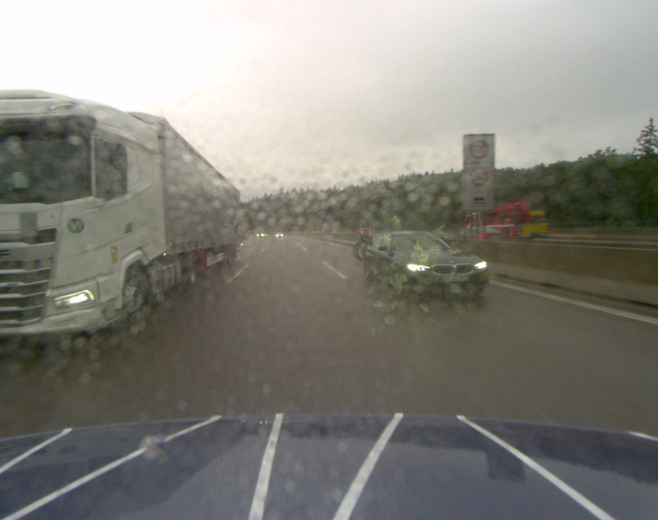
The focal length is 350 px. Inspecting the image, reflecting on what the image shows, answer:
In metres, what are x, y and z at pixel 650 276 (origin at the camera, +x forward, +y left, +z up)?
(7.35, -5.67, -0.27)

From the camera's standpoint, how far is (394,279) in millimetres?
10096

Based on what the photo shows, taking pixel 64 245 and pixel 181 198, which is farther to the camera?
pixel 181 198

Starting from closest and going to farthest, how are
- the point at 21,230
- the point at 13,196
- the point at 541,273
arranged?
the point at 21,230 → the point at 13,196 → the point at 541,273

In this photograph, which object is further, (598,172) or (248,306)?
(598,172)

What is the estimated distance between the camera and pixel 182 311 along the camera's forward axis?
7.44m

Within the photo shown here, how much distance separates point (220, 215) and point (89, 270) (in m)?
9.37

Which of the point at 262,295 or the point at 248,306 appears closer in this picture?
the point at 248,306

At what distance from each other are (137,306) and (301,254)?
1948 centimetres

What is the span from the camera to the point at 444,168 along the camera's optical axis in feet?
46.8

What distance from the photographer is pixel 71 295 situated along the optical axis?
162 inches

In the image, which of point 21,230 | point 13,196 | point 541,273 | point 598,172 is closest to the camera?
point 21,230

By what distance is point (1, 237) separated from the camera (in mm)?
3867

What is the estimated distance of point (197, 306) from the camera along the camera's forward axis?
777cm

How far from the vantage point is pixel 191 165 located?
912cm

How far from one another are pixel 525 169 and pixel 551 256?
78.7m

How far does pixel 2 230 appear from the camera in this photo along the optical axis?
12.7ft

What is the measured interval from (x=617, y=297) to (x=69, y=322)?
31.2 feet

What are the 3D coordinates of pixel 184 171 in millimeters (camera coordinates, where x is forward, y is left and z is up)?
(8519, 3796, 2270)

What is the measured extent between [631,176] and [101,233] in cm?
7135

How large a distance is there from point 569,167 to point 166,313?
86.4 metres

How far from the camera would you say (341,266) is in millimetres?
16374

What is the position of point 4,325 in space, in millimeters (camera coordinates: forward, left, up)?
(3946, 4098, -831)
